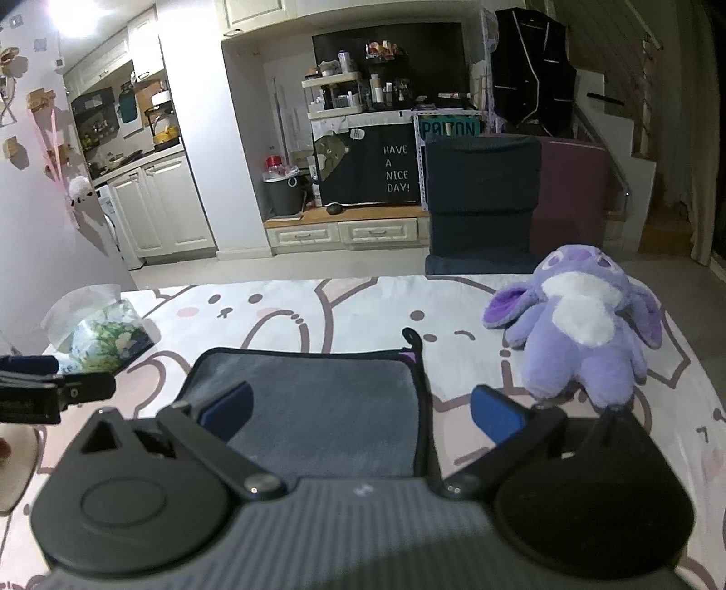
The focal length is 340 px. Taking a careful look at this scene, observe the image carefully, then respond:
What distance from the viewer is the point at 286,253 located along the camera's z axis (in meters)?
2.228

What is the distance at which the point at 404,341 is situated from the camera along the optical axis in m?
0.416

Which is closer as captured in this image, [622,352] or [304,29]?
[622,352]

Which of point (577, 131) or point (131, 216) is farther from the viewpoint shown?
point (131, 216)

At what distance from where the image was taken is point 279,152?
2.167 meters

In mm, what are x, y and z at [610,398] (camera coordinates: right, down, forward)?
(239, 87, 253)

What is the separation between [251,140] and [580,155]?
189.4 cm

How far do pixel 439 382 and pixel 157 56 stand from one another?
7.958ft

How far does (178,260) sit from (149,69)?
5.043 feet

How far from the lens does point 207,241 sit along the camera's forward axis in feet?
7.456

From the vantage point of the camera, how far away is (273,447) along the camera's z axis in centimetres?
30.2

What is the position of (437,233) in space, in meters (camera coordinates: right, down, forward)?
(0.251, -0.251, 1.101)

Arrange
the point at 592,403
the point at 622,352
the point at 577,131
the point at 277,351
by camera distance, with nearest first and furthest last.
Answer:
the point at 622,352 < the point at 592,403 < the point at 277,351 < the point at 577,131

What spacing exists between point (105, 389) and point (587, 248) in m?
0.500

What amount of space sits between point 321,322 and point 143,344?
29.8 centimetres

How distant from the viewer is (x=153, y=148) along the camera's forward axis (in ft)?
6.932

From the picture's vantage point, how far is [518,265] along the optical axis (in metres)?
1.051

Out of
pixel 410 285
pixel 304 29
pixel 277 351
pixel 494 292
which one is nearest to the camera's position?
pixel 277 351

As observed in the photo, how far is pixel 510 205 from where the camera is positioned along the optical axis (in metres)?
1.007

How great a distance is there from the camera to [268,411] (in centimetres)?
34.3

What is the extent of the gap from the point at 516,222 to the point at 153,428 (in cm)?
117.4

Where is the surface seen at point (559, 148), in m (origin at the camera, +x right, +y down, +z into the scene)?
(0.956, -0.777, 1.308)

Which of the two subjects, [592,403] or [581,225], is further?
[581,225]
